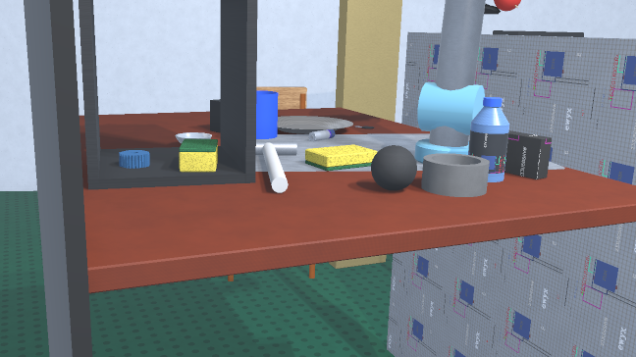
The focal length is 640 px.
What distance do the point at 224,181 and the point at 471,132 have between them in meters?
0.424

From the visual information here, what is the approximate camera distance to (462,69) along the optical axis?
1.176m

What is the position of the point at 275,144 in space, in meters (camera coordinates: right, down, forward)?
(-0.083, -0.065, 1.234)

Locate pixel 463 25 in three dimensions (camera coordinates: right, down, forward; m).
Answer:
(0.262, -0.275, 1.171)

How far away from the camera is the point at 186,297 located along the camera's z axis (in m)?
2.712

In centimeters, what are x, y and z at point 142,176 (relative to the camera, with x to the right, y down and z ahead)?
(-27.2, -0.4, 97.7)

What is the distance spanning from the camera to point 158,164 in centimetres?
106.3

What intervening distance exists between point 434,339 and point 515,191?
116.0 centimetres

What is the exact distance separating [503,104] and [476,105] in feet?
1.917

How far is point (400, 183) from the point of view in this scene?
97.7cm

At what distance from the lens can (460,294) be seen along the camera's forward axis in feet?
6.346

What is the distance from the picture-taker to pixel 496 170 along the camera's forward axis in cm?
108.3

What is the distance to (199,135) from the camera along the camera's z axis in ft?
4.416

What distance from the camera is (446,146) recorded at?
1199 millimetres

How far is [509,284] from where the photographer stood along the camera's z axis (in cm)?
174.0

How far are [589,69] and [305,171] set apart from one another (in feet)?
2.462
